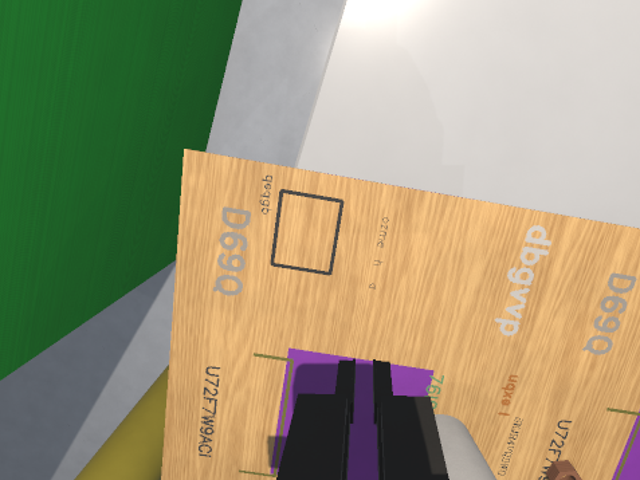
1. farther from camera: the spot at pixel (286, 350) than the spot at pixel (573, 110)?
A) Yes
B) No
A) Yes
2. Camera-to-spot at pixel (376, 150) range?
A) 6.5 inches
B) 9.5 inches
B) 9.5 inches
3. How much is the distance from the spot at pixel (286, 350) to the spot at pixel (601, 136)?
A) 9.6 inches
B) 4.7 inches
A) 9.6 inches
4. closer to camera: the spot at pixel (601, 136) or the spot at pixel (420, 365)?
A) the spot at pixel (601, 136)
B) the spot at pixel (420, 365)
A) the spot at pixel (601, 136)
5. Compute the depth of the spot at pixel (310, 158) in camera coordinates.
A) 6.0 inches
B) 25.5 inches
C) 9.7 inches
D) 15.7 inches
C) 9.7 inches
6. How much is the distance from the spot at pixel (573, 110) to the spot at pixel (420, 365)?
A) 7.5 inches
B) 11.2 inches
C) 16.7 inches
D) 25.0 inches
A) 7.5 inches
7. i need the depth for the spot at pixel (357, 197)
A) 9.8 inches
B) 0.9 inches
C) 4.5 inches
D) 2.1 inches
A) 9.8 inches
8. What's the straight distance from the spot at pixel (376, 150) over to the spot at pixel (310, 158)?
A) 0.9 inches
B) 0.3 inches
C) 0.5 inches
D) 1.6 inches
D) 1.6 inches
